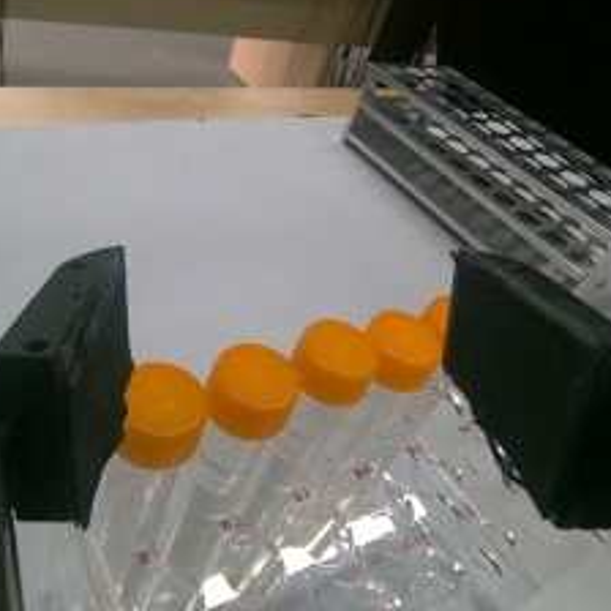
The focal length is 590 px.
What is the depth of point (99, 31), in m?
2.435
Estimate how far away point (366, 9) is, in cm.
183.2
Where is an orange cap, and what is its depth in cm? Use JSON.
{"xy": [167, 396], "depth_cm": 12.5}
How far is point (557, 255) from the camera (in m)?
0.378
